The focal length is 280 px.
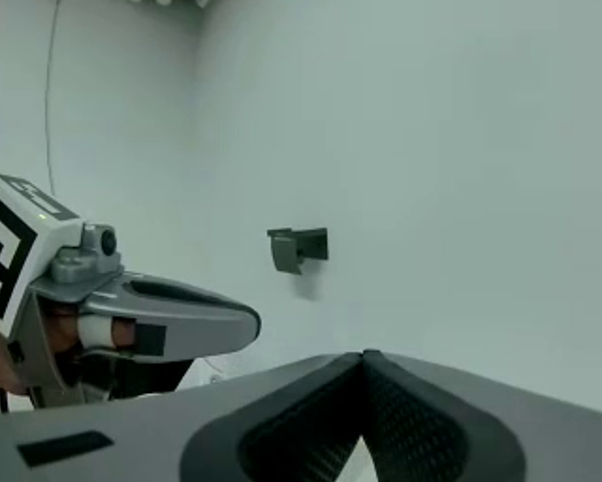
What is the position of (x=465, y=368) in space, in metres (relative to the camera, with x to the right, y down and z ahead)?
(0.361, 0.301, 0.556)

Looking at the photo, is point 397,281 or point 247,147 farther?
point 247,147

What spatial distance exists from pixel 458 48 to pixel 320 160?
490 mm

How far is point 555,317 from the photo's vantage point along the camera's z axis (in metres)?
0.401

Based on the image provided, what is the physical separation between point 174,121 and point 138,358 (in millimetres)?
1761

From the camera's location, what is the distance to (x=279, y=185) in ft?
3.299

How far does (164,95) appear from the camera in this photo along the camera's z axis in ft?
5.106

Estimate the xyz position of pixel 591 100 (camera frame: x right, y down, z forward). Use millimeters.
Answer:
(501, -246, 302)

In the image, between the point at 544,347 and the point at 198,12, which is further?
the point at 198,12

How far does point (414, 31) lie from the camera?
0.553 m

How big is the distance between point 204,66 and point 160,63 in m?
0.292

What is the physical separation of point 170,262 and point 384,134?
4.647 feet

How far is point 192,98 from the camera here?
164.5cm

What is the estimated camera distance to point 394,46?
60.2 centimetres

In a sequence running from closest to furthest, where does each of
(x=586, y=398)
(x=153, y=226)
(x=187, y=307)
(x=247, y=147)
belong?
(x=187, y=307)
(x=586, y=398)
(x=247, y=147)
(x=153, y=226)

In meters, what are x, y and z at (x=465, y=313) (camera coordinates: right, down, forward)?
(0.352, 0.167, 0.549)

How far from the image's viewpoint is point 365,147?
2.324 feet

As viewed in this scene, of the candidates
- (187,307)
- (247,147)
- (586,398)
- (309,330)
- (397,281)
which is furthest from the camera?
(247,147)

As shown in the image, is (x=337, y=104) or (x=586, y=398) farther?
(x=337, y=104)

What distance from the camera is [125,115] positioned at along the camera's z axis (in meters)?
1.440

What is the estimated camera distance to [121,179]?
145.8 centimetres

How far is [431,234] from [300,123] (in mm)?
567

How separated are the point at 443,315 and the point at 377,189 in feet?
1.145
